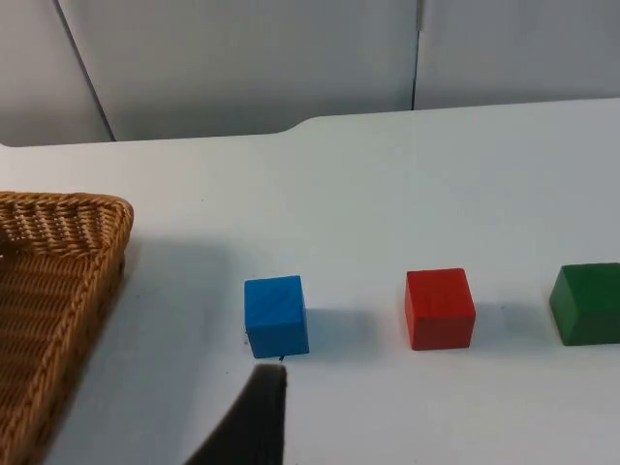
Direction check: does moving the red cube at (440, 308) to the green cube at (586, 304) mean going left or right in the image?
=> right
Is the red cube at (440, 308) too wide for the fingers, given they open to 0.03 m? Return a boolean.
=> true
